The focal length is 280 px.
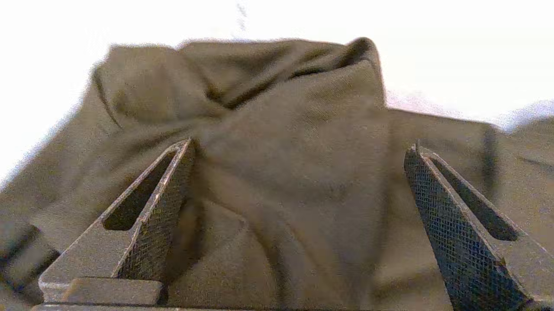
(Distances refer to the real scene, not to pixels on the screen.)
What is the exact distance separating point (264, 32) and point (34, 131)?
0.14 metres

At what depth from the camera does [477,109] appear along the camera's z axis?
17.6 cm

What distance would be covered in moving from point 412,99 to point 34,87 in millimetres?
220

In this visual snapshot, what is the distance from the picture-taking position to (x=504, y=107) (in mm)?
178

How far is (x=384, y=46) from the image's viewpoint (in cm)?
17.4

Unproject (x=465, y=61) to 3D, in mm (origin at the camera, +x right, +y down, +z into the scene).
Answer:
(122, -64, 179)

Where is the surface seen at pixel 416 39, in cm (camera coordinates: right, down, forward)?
(8.8, -7.7, 17.7)

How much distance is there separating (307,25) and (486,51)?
0.391 feet

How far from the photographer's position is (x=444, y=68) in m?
0.18

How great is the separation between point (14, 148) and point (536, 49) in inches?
12.67

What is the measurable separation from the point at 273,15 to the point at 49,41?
132 millimetres

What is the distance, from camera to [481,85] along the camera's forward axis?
0.586ft

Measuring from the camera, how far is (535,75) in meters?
0.18

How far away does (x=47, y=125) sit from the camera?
0.500 feet

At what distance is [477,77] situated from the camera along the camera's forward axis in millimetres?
179

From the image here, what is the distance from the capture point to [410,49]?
17.6 cm

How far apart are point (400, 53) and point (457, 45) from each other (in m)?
0.04

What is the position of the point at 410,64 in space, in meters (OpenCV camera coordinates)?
(0.084, -0.060, 0.175)
